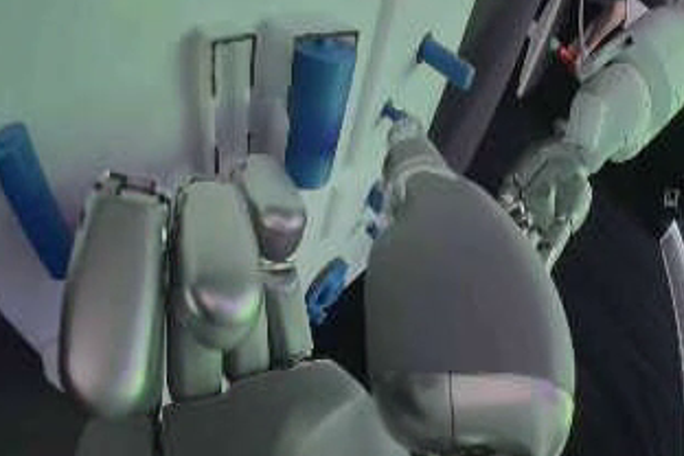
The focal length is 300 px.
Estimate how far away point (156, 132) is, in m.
0.110
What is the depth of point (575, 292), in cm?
100.8
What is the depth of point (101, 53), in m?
0.080
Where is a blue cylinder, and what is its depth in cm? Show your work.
Position in the image: (316, 106)
Endpoints: (288, 105), (345, 112)
Apparent size = sqrt((345 - 288)^2 + (112 - 105)^2) = 57 px
Real size: about 2.6 cm
Depth = focal length * real size / apparent size = 300 * 2.6 / 57 = 13.7 cm
